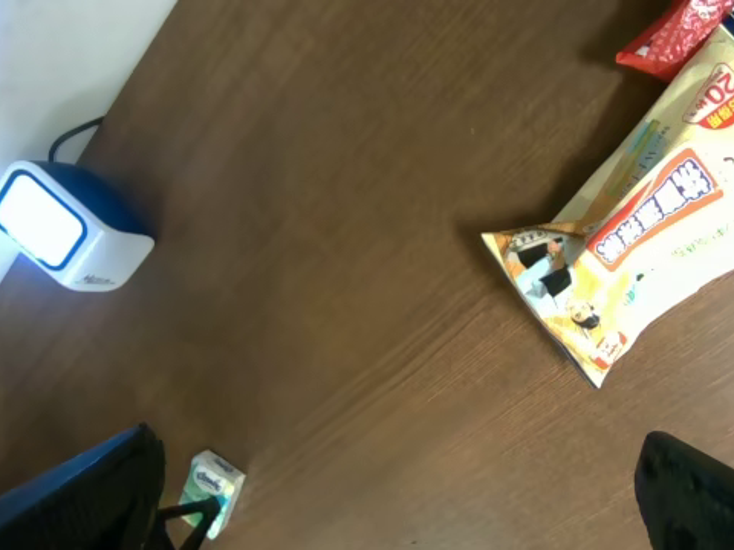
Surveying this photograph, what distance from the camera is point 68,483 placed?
0.07 meters

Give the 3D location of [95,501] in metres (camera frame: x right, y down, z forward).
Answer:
(-0.041, 0.035, 0.078)

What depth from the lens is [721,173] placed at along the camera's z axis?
283 mm

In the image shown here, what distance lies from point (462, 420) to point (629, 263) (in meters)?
0.19

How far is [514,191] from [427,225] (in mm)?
76

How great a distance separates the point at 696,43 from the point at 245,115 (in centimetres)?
36.8

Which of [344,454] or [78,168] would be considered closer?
[344,454]

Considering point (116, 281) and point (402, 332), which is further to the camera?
point (116, 281)

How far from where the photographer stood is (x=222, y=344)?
0.52 m

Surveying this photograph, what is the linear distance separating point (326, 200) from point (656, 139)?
266 millimetres

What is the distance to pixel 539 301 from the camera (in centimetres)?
33.6

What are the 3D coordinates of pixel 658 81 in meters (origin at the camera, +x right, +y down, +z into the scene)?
(0.206, -0.137, 0.336)

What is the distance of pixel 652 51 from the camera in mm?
308

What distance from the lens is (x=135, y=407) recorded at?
0.58m

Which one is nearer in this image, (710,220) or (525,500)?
(710,220)

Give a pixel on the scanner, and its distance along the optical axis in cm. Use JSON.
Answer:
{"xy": [66, 229], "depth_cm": 48.8}

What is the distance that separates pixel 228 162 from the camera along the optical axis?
1.605 feet

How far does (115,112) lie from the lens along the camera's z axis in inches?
21.30

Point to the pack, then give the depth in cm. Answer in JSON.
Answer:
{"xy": [207, 489], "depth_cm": 50.9}
